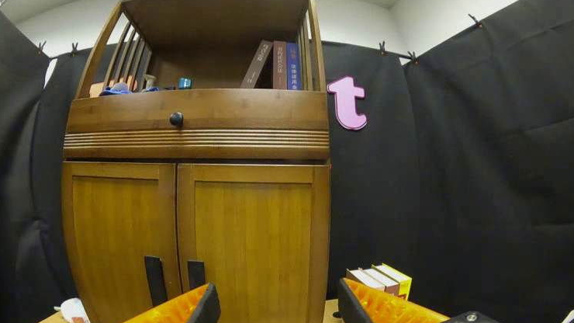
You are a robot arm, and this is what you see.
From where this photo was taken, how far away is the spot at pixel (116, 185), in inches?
The depth of the spot at pixel (116, 185) is 16.5 inches.

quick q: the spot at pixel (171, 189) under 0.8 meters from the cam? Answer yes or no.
yes

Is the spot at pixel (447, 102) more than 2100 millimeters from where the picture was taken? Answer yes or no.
no

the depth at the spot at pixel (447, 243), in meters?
The estimated depth of the spot at pixel (447, 243) from the camera is 0.966 meters.

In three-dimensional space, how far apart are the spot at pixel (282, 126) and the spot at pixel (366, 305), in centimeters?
The distance separating the spot at pixel (282, 126) and the spot at pixel (366, 305) is roughly 41.4 centimeters.

